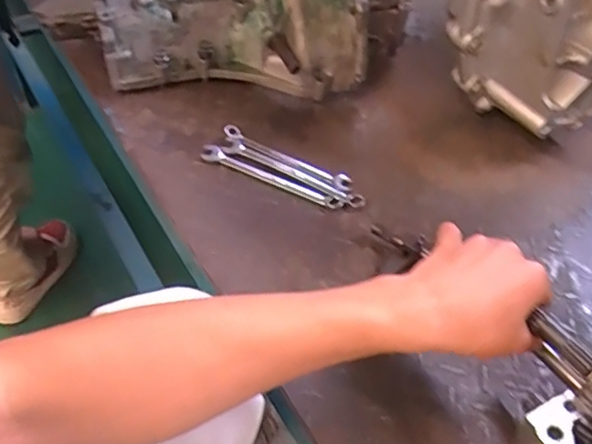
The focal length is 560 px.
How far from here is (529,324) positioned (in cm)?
39.2

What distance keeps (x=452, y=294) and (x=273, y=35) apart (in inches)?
16.29

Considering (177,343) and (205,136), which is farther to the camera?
(205,136)

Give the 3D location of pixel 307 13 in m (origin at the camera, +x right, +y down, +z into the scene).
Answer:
(0.013, -0.235, 0.628)

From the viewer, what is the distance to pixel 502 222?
579 millimetres

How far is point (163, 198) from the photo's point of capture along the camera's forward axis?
0.56 meters

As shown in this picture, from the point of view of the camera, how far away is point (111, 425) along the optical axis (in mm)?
296

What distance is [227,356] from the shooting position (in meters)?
0.30

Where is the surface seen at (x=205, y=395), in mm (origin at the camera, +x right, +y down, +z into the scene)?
(-50, 95, 307)

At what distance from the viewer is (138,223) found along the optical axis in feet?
3.89

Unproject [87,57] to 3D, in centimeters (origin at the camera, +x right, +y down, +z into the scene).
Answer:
(-25.6, -20.2, 68.3)

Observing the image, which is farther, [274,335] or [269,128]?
[269,128]

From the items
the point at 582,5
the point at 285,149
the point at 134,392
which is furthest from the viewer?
the point at 285,149

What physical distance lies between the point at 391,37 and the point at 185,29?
284mm

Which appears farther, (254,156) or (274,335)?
(254,156)

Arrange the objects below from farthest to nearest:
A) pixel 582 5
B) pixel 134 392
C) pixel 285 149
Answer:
1. pixel 285 149
2. pixel 582 5
3. pixel 134 392

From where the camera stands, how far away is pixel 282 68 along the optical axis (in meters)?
0.67

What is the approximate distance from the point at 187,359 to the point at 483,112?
0.52 meters

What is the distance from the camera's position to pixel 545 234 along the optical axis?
57.5 cm

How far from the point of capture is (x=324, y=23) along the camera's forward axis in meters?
0.64

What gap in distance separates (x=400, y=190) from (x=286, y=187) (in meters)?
0.13

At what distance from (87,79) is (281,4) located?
267 mm

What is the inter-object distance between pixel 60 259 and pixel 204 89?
0.78 m
